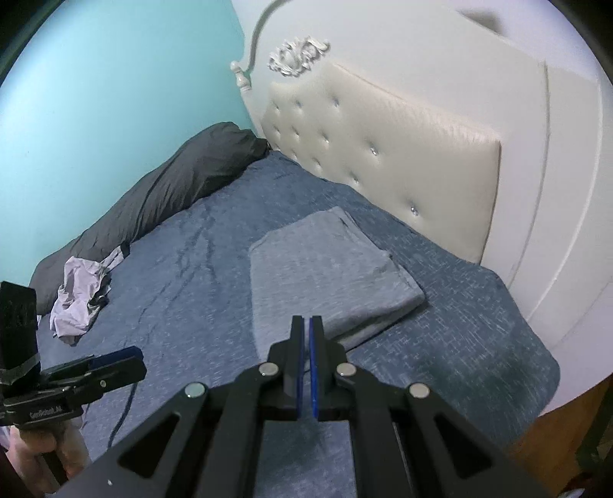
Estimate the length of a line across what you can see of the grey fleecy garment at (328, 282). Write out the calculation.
Actual size ≈ 22.2 cm
Opposite edges: (252, 314), (391, 256)
Apparent size = √((391 − 252)² + (314 − 256)²) = 151 px
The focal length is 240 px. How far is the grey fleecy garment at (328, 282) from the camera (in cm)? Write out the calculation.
Distance = focal length × actual size / apparent size = 240 × 22.2 / 151 = 35.3 cm
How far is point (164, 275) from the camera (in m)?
0.60
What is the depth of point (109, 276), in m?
0.73
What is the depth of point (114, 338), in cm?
47.1
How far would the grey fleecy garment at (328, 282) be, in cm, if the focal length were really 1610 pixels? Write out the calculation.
Distance = focal length × actual size / apparent size = 1610 × 22.2 / 151 = 236.7 cm
